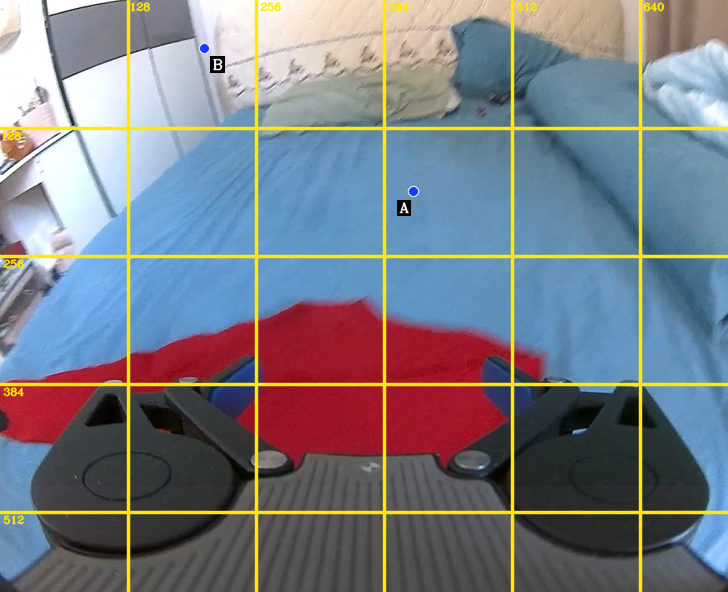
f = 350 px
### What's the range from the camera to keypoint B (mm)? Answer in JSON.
{"answer_mm": 1191}

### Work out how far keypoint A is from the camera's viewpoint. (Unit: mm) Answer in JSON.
{"answer_mm": 607}

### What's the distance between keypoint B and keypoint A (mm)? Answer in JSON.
{"answer_mm": 1418}

